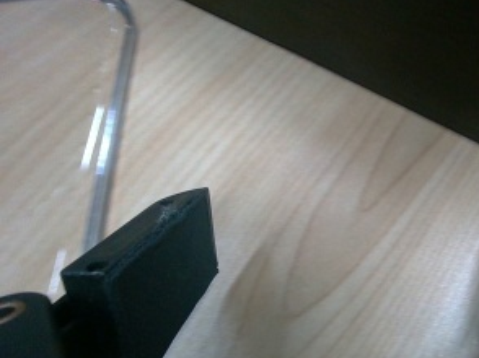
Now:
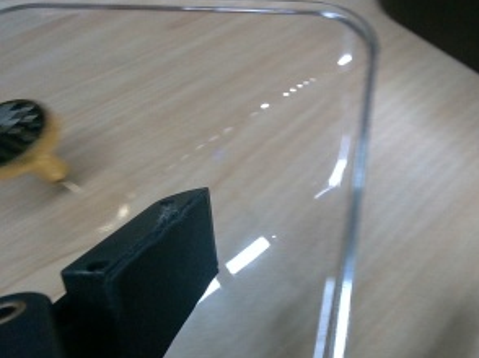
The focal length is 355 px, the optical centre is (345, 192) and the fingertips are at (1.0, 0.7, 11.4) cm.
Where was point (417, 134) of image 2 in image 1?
[182, 117]
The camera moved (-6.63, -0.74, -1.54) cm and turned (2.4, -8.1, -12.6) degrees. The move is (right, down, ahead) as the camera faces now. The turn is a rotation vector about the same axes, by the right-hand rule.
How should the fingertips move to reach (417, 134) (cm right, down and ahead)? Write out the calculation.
In image 1: (182, 117)
Lens distortion: small
With the camera's turn undone = (182, 117) rotated by (-2.4, 8.1, 12.6) degrees = (257, 109)
Disparity in x = 257 - 417 = -160 px
Pixels from centre = 257 - 345 = -88 px
Depth = (focal length · move right - pixels from centre · move ahead) / disparity = (355 · (-6.63) - (-88) · (-1.54)) / (-160) = (-2353.65 - 135.52) / (-160) = -2489.17 / (-160) = 15.6 cm
Right of the camera = (x - centre x) · depth / focal length = (417 - 345) · 15.6 / 355 = 3.2 cm
Down from the camera = (y - centre y) · depth / focal length = (134 - 192) · 15.6 / 355 = -2.5 cm
From the fingertips = (right, down, depth) - fingertips = (3.2, -2.5, 15.6) - (1.0, 0.7, 11.4) = (2.2, -3.2, 4.2) cm
Between the fingers? no
